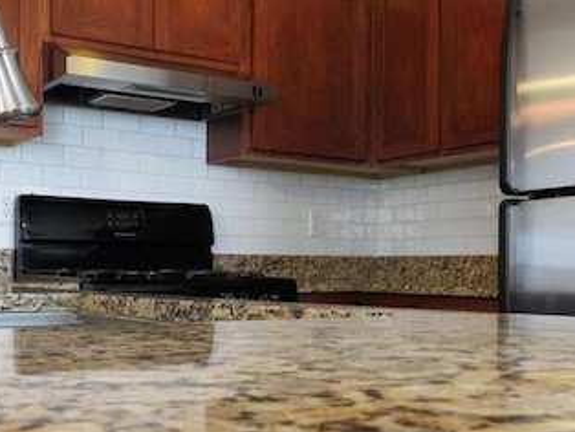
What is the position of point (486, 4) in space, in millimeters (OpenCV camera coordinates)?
(721, -763, 3220)

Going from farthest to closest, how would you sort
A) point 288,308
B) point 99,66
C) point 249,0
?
point 249,0 > point 99,66 > point 288,308

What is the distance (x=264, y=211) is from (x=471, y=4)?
1204 millimetres

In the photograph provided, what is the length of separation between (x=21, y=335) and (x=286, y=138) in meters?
2.71

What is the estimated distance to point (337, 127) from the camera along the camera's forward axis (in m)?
3.60

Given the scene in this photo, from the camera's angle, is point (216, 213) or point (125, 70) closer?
point (125, 70)

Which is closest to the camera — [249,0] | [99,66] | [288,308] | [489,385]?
[489,385]

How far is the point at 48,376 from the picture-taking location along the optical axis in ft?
1.53

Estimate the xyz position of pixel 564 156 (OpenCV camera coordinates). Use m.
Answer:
(0.79, -0.17, 2.50)

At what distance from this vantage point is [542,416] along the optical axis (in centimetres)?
34

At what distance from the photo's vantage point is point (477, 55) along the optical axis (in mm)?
3242

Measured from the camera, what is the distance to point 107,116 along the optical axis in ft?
11.2

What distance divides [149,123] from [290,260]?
87 cm

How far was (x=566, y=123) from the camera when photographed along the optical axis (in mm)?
2502

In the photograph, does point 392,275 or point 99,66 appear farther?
point 392,275

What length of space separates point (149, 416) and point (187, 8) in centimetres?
305

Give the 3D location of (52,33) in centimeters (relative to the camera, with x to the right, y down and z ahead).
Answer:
(-79, -61, 295)

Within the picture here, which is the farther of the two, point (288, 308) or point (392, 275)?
point (392, 275)

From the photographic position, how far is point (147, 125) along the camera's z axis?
3496 millimetres

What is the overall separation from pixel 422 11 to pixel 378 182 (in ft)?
2.98

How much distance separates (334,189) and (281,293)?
110 cm

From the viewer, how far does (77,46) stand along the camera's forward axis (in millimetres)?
3010

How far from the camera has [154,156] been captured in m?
3.51
